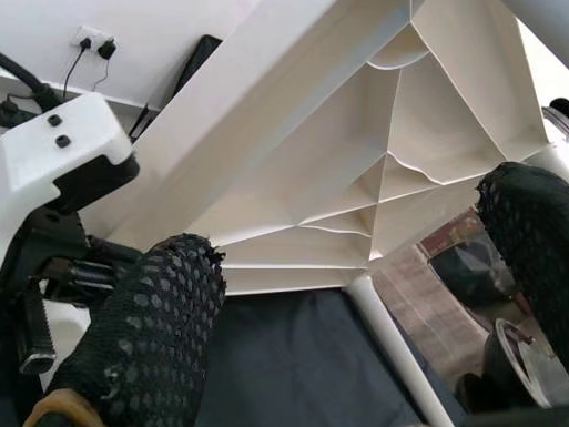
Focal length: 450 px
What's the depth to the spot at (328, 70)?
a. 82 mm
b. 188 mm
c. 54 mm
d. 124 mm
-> b. 188 mm
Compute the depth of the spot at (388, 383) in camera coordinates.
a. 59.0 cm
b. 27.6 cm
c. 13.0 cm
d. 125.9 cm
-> a. 59.0 cm
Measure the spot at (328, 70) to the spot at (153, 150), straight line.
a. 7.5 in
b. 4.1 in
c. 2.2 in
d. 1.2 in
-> b. 4.1 in
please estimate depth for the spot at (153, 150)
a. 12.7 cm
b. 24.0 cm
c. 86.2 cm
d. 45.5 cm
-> b. 24.0 cm
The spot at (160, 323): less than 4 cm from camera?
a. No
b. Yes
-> a. No
